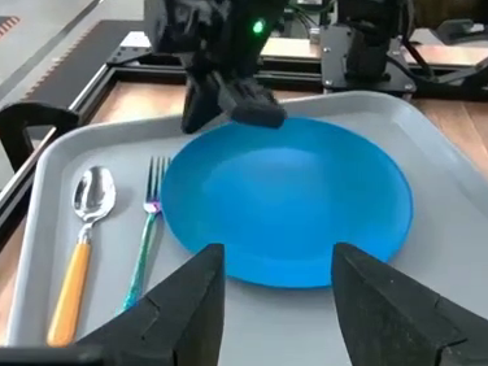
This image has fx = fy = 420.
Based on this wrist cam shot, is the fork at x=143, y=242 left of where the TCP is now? yes
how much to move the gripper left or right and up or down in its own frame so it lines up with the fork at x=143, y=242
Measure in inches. left: 4.2 in and down: 4.8 in
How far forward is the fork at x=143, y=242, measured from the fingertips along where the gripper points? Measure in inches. 10.0 in
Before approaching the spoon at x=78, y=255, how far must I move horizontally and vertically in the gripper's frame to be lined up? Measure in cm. left: 16.0 cm and down: 12.6 cm
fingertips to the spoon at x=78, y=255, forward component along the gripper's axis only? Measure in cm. 23.5 cm
